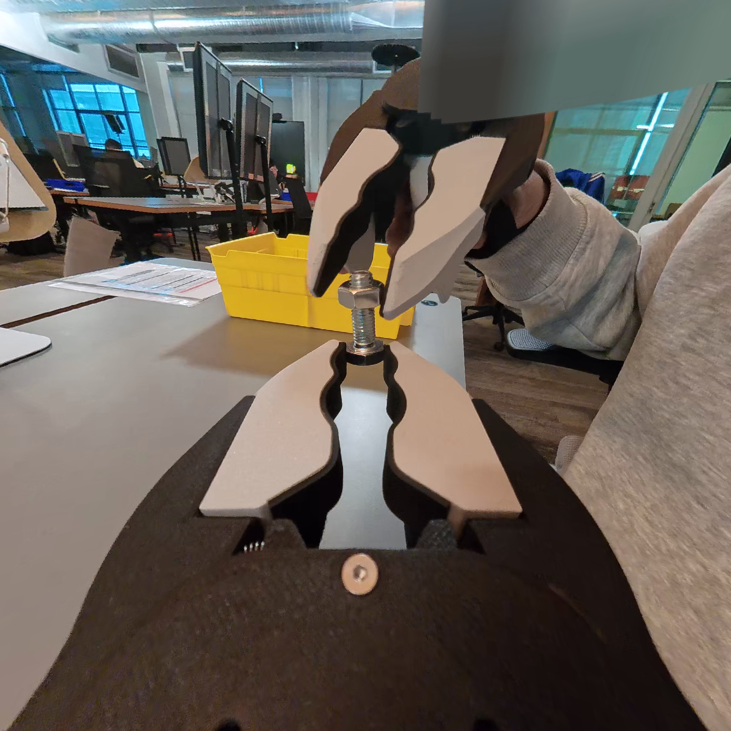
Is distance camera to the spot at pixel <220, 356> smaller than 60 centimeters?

Yes.

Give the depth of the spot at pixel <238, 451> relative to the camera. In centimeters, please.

7.6 centimeters.

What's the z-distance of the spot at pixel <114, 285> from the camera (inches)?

22.7 inches.

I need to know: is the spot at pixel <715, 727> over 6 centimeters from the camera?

Yes.

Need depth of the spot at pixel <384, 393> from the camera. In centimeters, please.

32.9 centimeters.

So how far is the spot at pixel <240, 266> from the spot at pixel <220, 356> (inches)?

5.4 inches.

